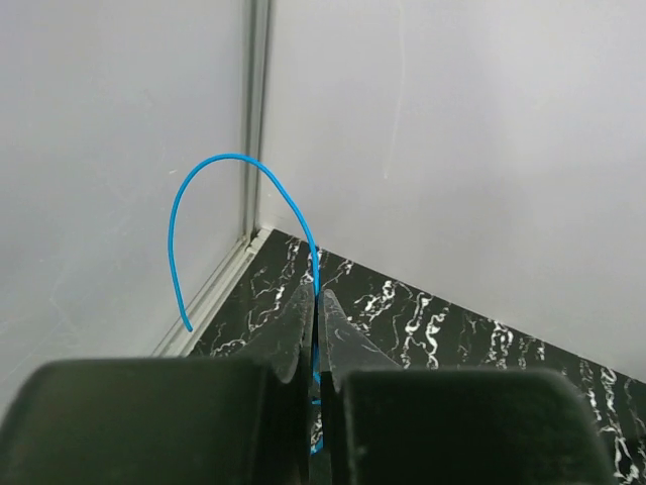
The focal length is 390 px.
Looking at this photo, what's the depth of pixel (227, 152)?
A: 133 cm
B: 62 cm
B
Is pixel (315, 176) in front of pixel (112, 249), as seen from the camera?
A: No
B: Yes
A
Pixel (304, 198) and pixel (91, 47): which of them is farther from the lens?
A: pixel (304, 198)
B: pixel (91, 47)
A
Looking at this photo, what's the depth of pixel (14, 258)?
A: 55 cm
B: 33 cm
B
